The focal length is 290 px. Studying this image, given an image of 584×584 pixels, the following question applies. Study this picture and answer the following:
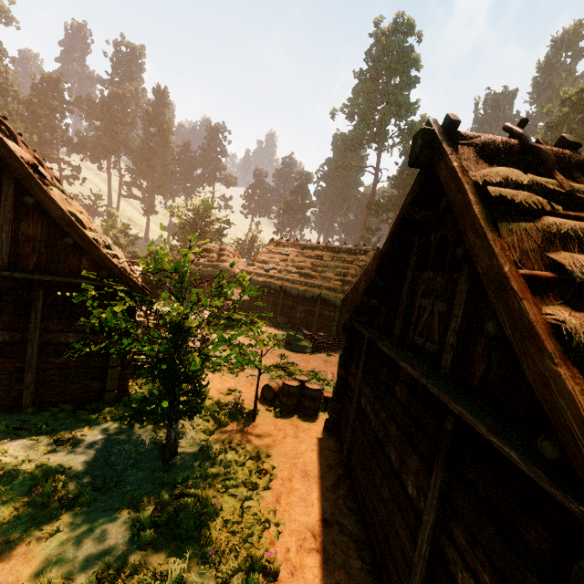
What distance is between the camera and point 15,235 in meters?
7.68

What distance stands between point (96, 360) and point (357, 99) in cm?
6345

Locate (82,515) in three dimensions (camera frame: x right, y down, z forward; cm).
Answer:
(-387, 412, 540)

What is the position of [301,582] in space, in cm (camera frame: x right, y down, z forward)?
(16, 474, 477)

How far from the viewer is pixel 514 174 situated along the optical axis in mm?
4113

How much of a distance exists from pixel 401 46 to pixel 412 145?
2565 inches

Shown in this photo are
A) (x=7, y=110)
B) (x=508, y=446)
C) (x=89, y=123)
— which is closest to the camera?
(x=508, y=446)

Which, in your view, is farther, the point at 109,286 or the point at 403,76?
the point at 403,76

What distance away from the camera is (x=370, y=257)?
2430 centimetres

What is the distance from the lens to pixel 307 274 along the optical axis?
83.5 feet

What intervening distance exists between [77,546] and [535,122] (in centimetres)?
10500

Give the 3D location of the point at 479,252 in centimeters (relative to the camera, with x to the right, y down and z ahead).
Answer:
(221, -47, 344)

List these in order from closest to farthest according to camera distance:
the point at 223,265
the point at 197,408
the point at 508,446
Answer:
the point at 508,446, the point at 197,408, the point at 223,265

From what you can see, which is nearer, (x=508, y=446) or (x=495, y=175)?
(x=508, y=446)

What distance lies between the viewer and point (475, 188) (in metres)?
3.99

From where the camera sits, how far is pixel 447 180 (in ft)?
14.6

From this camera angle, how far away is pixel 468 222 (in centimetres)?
376

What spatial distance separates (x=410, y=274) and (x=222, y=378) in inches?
357

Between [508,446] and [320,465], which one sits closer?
[508,446]

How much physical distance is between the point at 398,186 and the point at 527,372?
59.6 meters

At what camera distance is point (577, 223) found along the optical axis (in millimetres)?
3467

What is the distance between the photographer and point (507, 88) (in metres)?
79.8

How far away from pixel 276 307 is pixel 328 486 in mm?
19727
